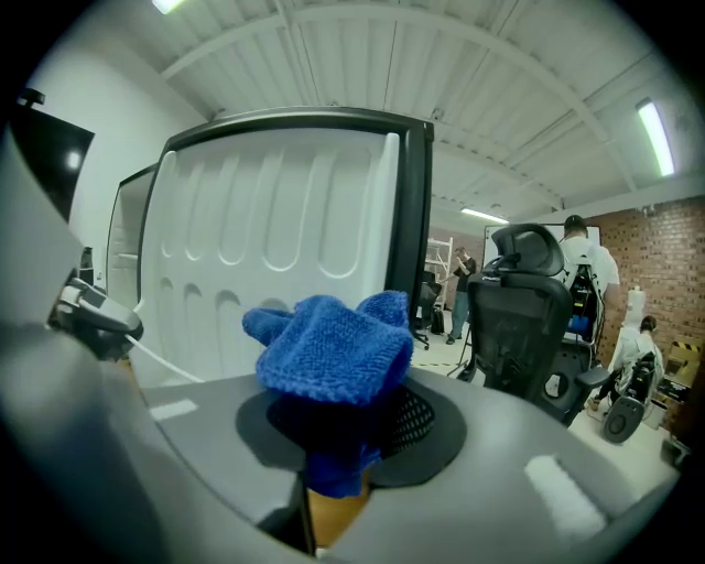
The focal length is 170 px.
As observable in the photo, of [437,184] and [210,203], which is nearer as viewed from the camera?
[210,203]

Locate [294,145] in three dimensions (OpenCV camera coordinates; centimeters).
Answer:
(-6.8, -14.9, 15.2)

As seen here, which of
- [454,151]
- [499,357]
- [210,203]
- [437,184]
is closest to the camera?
[210,203]

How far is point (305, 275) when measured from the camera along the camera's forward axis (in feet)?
0.548

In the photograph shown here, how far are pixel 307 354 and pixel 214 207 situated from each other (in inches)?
8.25

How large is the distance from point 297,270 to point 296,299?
0.030 m

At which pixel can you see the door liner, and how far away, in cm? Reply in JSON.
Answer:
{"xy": [275, 231], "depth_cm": 16.2}

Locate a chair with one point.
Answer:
(530, 321)

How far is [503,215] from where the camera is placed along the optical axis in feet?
8.824

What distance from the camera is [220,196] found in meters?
0.154

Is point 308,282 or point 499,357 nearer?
point 308,282

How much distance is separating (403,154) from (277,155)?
0.467ft

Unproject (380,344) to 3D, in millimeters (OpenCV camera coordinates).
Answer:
(10, 27, 65)

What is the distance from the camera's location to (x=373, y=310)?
0.303 ft

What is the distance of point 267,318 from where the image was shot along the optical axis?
9.3 centimetres

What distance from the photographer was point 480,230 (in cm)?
314.8

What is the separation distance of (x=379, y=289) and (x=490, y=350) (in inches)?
25.33

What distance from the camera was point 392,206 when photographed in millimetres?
153

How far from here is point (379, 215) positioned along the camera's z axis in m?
0.152
